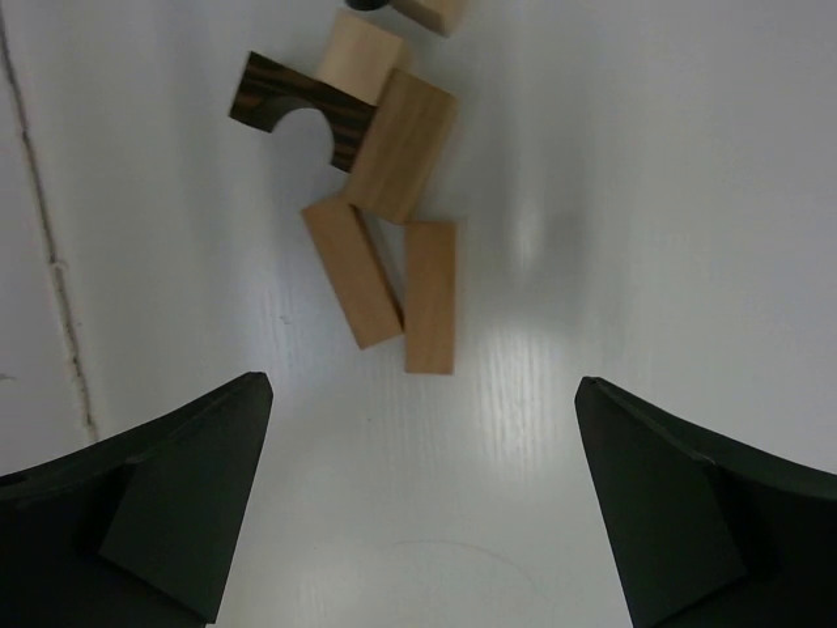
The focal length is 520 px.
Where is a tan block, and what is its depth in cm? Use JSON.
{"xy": [349, 258], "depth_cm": 24.6}
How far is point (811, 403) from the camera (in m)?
0.253
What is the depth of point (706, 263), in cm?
24.4
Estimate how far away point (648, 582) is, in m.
0.105
